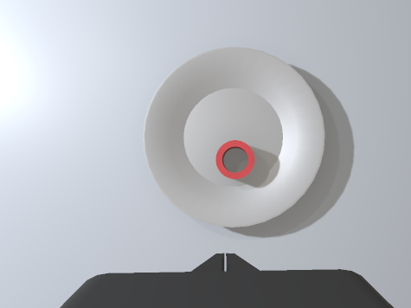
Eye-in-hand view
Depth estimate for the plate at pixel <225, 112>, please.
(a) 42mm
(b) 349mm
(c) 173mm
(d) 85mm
(b)

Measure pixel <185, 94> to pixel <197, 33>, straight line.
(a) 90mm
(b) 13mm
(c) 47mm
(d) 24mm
(a)

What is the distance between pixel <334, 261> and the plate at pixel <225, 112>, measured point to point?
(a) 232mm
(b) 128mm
(a)

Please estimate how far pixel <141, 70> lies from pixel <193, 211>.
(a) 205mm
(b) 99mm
(a)

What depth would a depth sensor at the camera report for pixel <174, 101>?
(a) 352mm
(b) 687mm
(a)

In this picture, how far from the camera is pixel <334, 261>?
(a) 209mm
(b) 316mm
(b)

